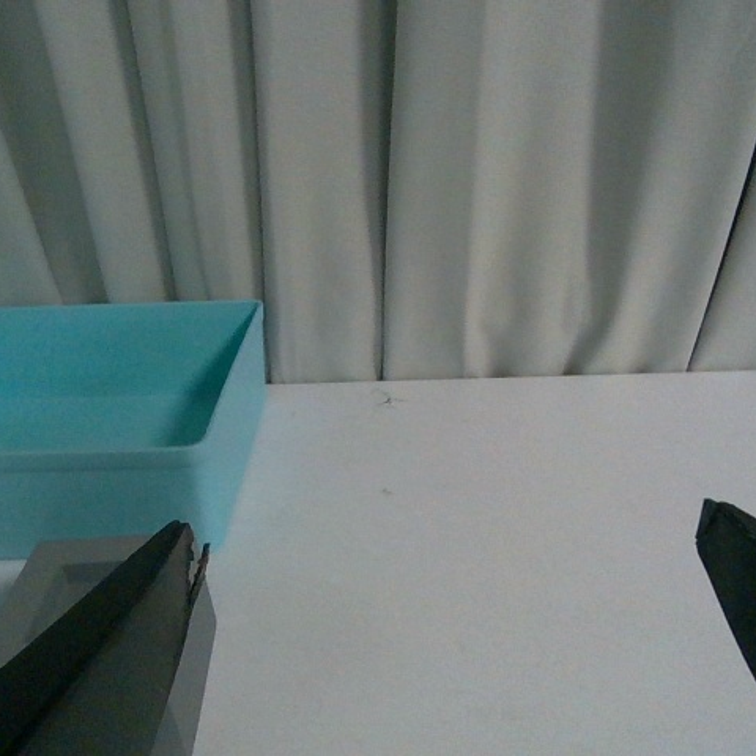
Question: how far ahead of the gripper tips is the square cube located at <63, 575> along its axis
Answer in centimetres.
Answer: The square cube located at <63, 575>: 17.1 centimetres.

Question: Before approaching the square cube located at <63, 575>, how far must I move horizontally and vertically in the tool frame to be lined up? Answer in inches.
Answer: It's 7.1 inches to the left and 7.7 inches down in the gripper's frame.

